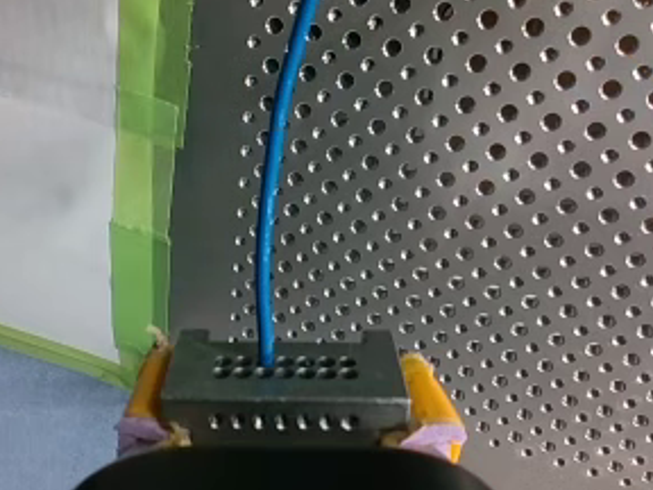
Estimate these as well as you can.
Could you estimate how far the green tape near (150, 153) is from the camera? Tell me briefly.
Measured from the camera, the green tape near (150, 153) is 0.402m away.
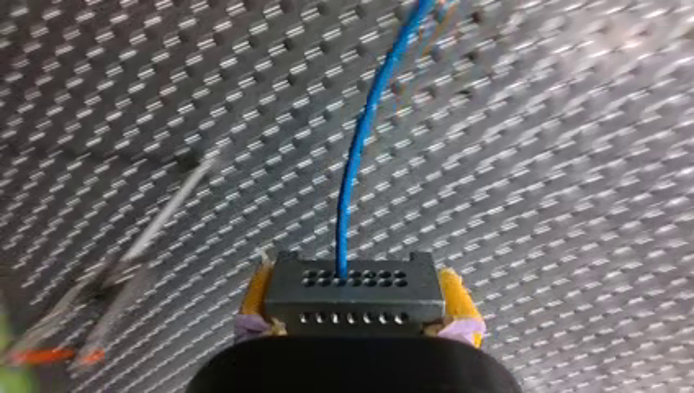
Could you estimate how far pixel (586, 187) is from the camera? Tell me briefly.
Measured from the camera, pixel (586, 187) is 0.288m away.
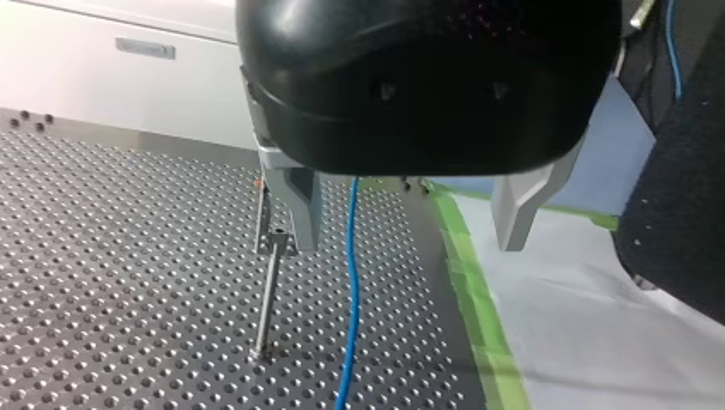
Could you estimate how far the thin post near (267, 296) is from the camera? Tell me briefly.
Measured from the camera, the thin post near (267, 296) is 0.404m away.
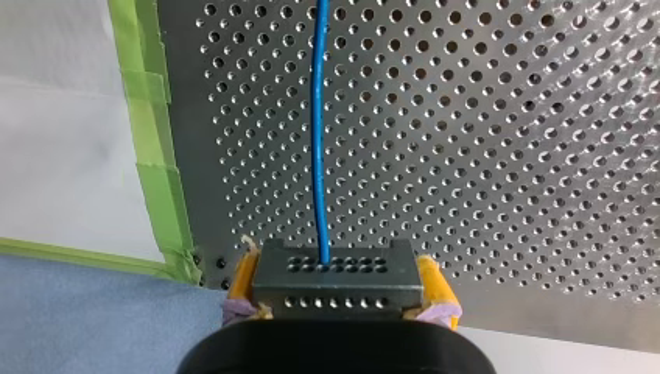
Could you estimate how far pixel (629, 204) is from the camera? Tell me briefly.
Measured from the camera, pixel (629, 204) is 0.372m away.
